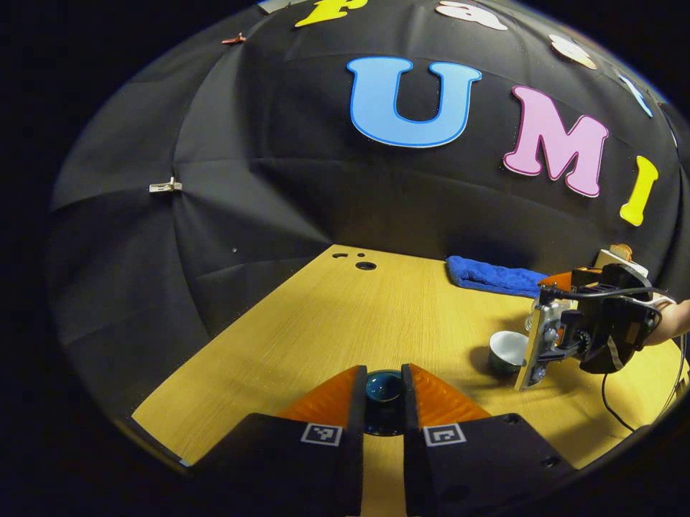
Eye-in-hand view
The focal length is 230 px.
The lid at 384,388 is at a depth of 11 cm.
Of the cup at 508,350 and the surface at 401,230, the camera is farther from the surface at 401,230.
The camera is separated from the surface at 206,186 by 55 cm.
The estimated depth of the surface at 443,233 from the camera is 62 cm.
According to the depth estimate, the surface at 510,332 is 27 cm from the camera.
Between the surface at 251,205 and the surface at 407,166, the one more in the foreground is the surface at 407,166.
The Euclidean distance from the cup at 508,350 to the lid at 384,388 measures 27 cm.
